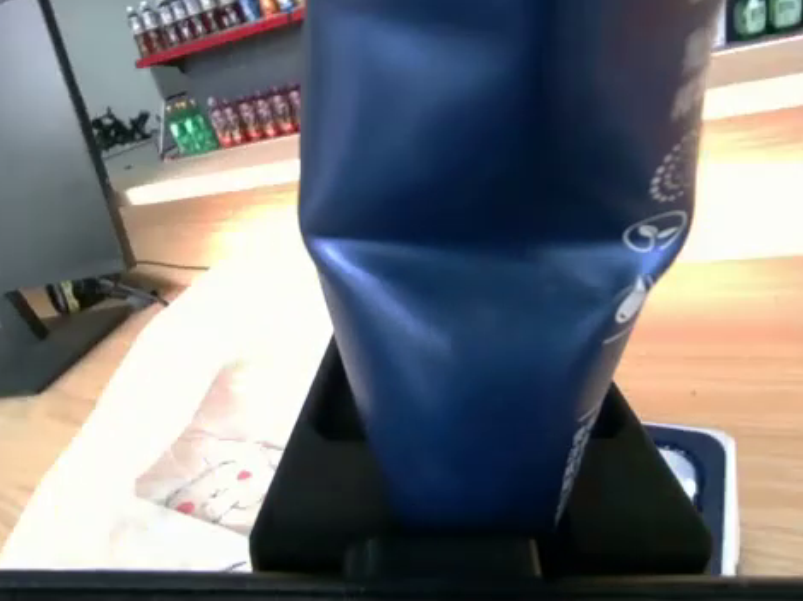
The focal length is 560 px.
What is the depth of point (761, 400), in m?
0.36
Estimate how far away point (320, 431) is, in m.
0.08
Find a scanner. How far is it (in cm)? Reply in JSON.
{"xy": [704, 466], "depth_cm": 23.9}
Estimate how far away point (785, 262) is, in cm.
48.0
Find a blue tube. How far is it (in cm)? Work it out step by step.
Location: (498, 243)
Endpoints: (308, 249), (674, 259)
Size in the image = sqrt((674 - 308)^2 + (259 - 249)^2) = 366 px
Real size ≈ 3.5 cm
Distance = focal length * real size / size in the image = 560 * 3.5 / 366 = 5.4 cm
